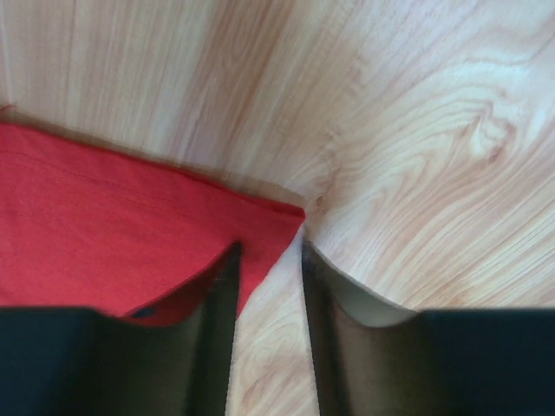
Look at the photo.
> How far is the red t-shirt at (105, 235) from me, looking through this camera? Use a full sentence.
From where the picture was taken, the red t-shirt at (105, 235) is about 150 millimeters away.
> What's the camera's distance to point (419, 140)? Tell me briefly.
Looking through the camera, point (419, 140) is about 116 millimeters away.
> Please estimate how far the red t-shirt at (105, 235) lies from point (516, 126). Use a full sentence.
The 3D distance between the red t-shirt at (105, 235) and point (516, 126) comes to 167 millimeters.
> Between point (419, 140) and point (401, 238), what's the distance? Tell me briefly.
distance from point (419, 140) to point (401, 238) is roughly 46 millimeters
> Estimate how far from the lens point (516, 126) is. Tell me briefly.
The picture puts point (516, 126) at a depth of 111 millimeters.
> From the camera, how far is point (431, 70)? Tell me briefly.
Point (431, 70) has a depth from the camera of 102 millimeters.
